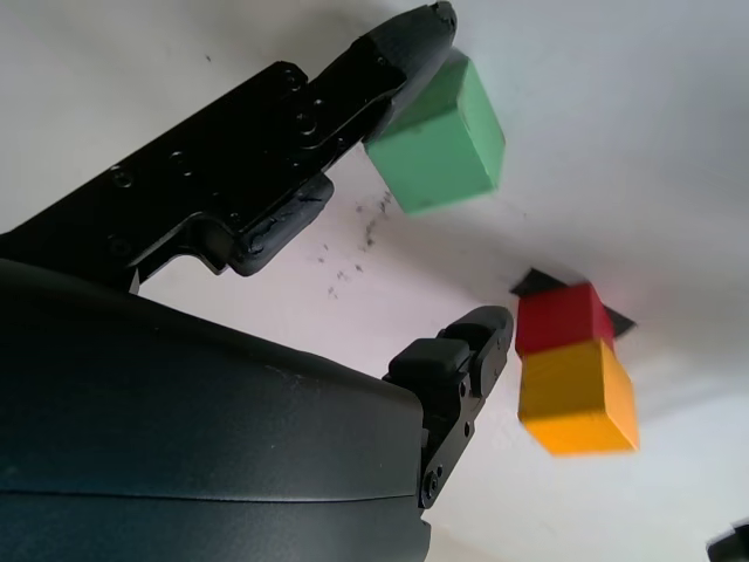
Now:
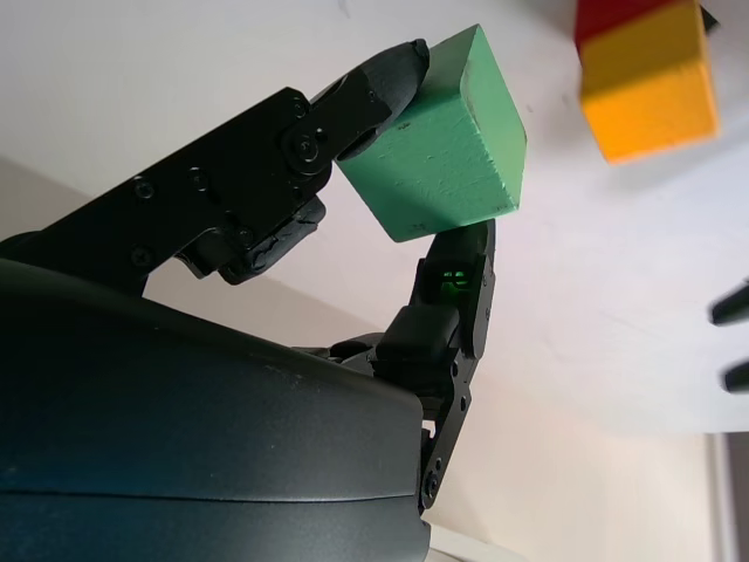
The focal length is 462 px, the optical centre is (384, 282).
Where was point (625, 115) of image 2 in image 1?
[557, 434]
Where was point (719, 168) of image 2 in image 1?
[667, 415]
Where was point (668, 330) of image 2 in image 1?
[665, 535]
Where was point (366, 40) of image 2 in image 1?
[355, 315]
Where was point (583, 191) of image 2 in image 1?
hidden
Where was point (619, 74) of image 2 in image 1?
[548, 403]
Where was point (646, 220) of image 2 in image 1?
hidden
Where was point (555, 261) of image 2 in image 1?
[541, 472]
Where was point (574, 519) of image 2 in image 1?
out of view
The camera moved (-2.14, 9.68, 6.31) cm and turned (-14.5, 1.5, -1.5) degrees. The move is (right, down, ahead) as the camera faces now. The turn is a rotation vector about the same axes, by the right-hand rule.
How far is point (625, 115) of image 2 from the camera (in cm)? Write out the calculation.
Same point in image 1: (557, 434)
Lens distortion: small
Without the rotation = (557, 434) rotated by (14.5, -1.5, 1.5) degrees = (533, 315)
Parallax in y = 315 - 115 = 200 px
Pixels from centre = 315 - 282 = 33 px
Depth = (focal length * move down - pixels from centre * move ahead) / parallax = (462 * 9.68 - 33 * 6.31) / 200 = (4472.16 - 208.23) / 200 = 4263.93 / 200 = 21.3 cm
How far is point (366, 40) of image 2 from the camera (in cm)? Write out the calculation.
Same point in image 1: (355, 315)
Lens distortion: small
Without the rotation = (355, 315) rotated by (14.5, -1.5, 1.5) degrees = (343, 196)
Parallax in y = 196 - 40 = 156 px
Pixels from centre = 196 - 282 = -86 px
Depth = (focal length * move down - pixels from centre * move ahead) / parallax = (462 * 9.68 - (-86) * 6.31) / 156 = (4472.16 - (-542.66)) / 156 = 5014.82 / 156 = 32.1 cm
